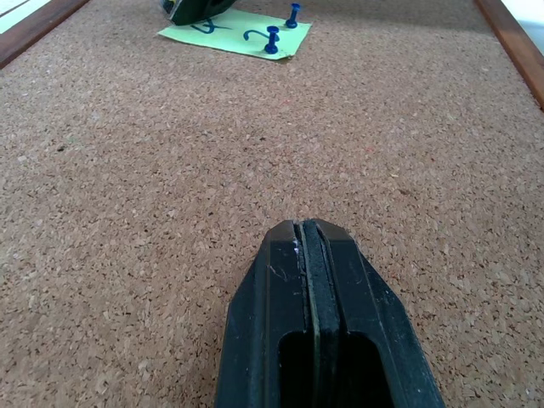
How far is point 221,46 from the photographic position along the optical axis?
18.4 cm

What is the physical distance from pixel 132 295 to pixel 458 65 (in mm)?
203

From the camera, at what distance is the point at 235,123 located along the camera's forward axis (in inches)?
5.63

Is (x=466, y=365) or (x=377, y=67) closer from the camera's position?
(x=466, y=365)

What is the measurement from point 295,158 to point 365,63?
8.9 centimetres

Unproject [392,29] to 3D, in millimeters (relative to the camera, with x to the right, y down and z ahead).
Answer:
(78, -115, 211)

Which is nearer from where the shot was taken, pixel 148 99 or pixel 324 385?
pixel 324 385

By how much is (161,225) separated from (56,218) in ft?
0.114

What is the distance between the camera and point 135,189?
0.117 meters

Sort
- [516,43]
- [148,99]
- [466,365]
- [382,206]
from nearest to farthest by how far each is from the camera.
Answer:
[466,365] → [382,206] → [148,99] → [516,43]

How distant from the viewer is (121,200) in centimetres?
11.4

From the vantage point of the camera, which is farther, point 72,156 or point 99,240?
point 72,156

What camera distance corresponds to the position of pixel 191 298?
0.094m

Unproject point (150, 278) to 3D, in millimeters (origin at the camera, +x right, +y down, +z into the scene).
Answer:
(-35, 21, 97)

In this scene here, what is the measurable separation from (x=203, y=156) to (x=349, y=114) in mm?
70

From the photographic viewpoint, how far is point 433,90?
6.61 inches

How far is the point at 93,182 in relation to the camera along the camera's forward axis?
0.389ft

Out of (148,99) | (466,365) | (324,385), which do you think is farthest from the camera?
(148,99)

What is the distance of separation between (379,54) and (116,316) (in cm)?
18.5

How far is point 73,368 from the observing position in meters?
0.082

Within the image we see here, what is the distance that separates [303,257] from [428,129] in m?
0.106

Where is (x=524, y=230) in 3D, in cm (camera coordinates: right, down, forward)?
(8.8, 0.8, 11.4)

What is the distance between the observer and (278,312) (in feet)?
0.201
